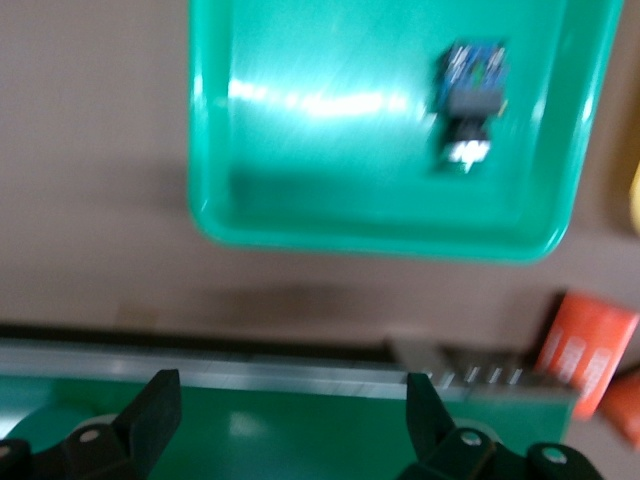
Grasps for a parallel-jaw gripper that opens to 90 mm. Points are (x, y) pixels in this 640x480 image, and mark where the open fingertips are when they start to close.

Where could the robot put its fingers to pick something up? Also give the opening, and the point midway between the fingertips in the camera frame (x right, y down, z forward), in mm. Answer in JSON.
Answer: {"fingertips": [[430, 41], [485, 163]], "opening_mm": 88, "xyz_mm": [91, -91, 255]}

